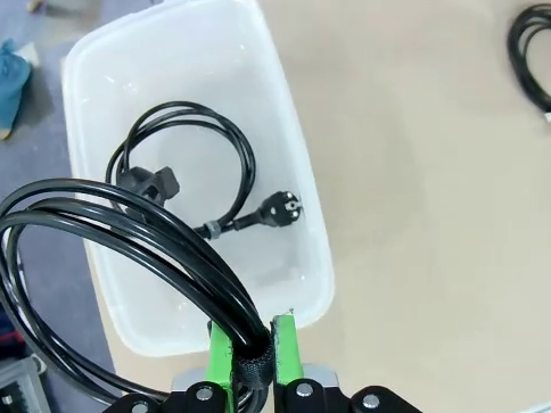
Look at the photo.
the spot at pixel <301, 23> distance from viewpoint	19 in
distance camera to the spot at pixel <51, 220>	5 in
distant one of the spot at pixel <491, 253>, the spot at pixel <42, 403>	the spot at pixel <42, 403>
distance camera to the spot at pixel <405, 187>	18 in
depth to the spot at pixel <410, 325>	18 in
line length the spot at pixel <59, 288> to the spot at pixel <491, 253>	57 in
